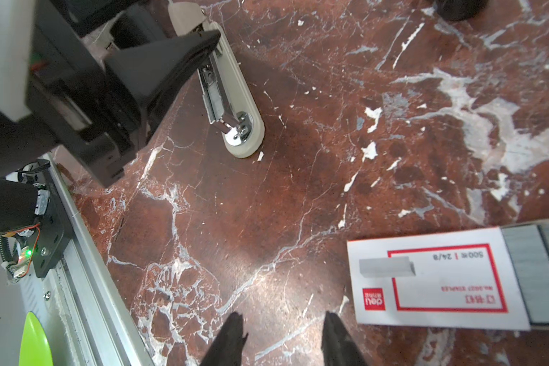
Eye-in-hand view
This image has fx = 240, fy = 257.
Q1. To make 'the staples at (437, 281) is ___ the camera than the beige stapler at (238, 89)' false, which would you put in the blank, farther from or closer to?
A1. farther from

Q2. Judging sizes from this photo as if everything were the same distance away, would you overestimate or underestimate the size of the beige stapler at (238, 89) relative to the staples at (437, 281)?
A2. underestimate

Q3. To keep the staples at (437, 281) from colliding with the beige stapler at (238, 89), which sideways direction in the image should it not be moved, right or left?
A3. left

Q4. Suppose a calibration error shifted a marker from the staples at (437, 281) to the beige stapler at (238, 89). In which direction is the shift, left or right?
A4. left

